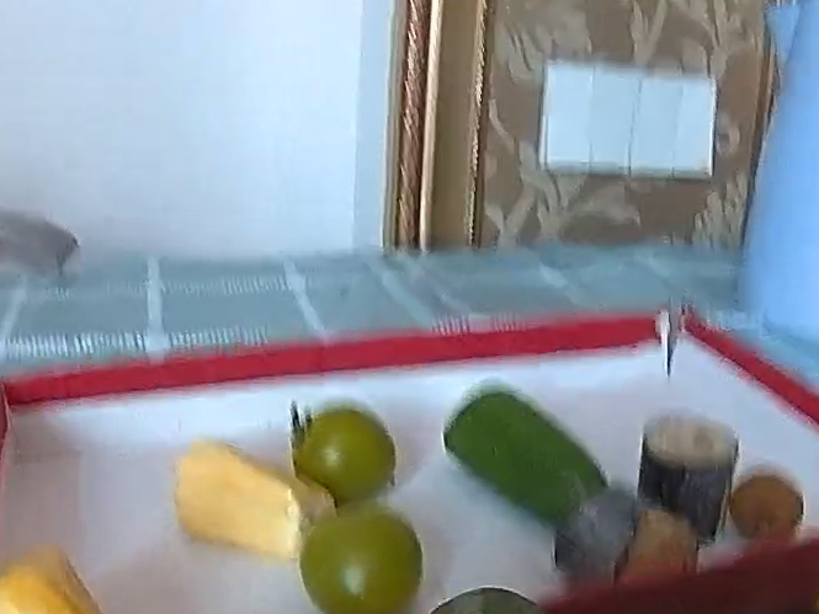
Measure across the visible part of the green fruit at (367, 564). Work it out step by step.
Actual span ≈ 3.4 cm
Opposite edges: (299, 564), (421, 564)
Apparent span = 421 - 299 = 122 px
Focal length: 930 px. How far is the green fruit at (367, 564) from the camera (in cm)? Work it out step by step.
Distance from the camera = focal length * actual span / apparent span = 930 * 3.4 / 122 = 25.9 cm
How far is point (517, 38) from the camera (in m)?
0.71
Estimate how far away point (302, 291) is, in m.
0.57
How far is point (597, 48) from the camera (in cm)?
74.4
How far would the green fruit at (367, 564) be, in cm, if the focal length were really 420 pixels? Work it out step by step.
Distance from the camera = focal length * actual span / apparent span = 420 * 3.4 / 122 = 11.7 cm
